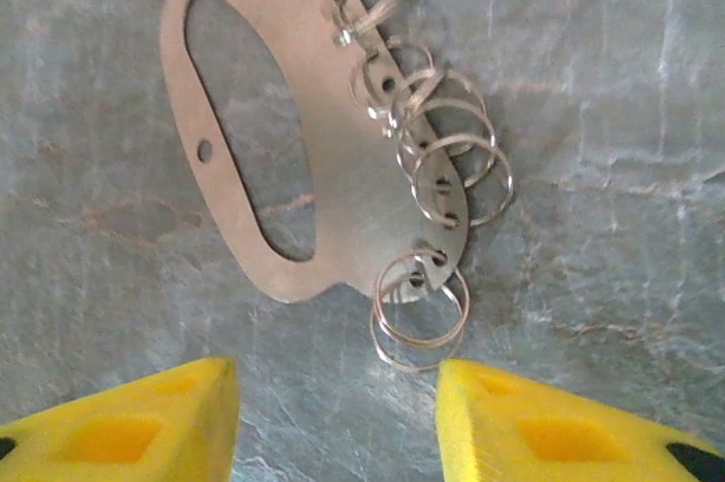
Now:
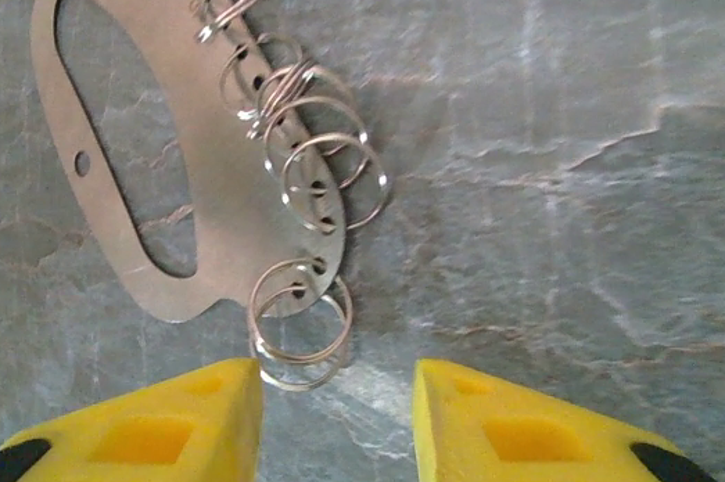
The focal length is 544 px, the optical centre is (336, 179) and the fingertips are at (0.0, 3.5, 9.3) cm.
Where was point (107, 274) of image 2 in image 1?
[223, 254]
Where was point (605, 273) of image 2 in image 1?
out of view
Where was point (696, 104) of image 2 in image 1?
out of view
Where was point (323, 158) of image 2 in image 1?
[449, 158]
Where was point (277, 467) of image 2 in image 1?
[384, 443]
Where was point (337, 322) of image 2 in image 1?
[453, 312]
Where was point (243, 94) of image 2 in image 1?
[369, 94]
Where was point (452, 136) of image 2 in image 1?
[581, 143]
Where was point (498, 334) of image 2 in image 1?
[617, 333]
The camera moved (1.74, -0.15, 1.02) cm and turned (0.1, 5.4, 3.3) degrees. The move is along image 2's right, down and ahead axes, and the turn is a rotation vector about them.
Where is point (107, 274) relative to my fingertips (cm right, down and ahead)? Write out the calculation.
Match in image 1: (223, 254)
Lens distortion: small
With the camera's turn undone = (223, 254) rotated by (-0.1, -5.4, -3.3) degrees = (173, 265)
Parallax in x = 173 - 107 = 66 px
Pixels from centre = 173 - 336 = -163 px
Depth = (focal length * move right - pixels from centre * move ahead) / parallax = (544 * 1.74 - (-163) * 1.02) / 66 = (946.56 - (-166.26)) / 66 = 1112.82 / 66 = 16.9 cm
Right of the camera = (x - centre x) * depth / focal length = (107 - 336) * 16.9 / 544 = -7.1 cm
Down from the camera = (y - centre y) * depth / focal length = (274 - 179) * 16.9 / 544 = 3.0 cm
Offset = (right, down, depth) - fingertips = (-7.1, 3.0, 16.9) - (0.0, 3.5, 9.3) = (-7.1, -0.5, 7.6) cm
Would closing now pinch that exact spot? no
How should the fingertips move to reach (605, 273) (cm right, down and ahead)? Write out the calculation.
Match in image 1: out of view, so can't triangulate
Depth by eye ~ 9.6 cm
Right of the camera = (x - centre x) * depth / focal length = (605 - 336) * 9.6 / 544 = 4.7 cm
Down from the camera = (y - centre y) * depth / focal length = (273 - 179) * 9.6 / 544 = 1.7 cm
Offset = (right, down, depth) - fingertips = (4.7, 1.7, 9.6) - (0.0, 3.5, 9.3) = (4.7, -1.8, 0.3) cm
Would closing now pinch that exact spot? maybe
